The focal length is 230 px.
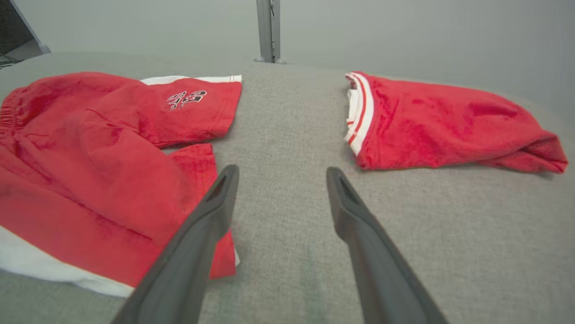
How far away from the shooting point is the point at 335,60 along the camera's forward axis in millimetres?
670

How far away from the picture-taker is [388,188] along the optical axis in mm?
199

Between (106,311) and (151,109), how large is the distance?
0.179m

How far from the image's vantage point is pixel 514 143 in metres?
0.202

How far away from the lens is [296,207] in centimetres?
18.6

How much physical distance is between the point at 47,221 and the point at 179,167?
0.103 m

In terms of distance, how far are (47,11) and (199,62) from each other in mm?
948

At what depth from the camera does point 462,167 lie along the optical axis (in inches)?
8.65

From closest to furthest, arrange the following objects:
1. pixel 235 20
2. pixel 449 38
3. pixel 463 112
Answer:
pixel 463 112, pixel 449 38, pixel 235 20

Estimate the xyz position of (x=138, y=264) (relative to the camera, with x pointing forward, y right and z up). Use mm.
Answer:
(147, -99, -68)

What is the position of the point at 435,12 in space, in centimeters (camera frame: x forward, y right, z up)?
(52.4, 35.6, 36.0)

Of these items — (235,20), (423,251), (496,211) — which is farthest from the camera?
(235,20)

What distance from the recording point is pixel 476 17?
1.671ft

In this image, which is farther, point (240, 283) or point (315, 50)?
point (315, 50)

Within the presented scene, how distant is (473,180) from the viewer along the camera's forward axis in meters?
0.209

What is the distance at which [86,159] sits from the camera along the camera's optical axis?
180 mm

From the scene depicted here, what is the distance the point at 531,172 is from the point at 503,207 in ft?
0.234

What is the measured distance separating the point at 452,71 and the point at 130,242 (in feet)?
2.562

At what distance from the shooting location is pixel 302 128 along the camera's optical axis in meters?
0.255

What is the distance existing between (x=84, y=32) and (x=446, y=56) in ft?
4.116

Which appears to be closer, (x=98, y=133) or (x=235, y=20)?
(x=98, y=133)

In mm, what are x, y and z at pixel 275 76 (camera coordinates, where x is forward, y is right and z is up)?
(361, -19, 138)
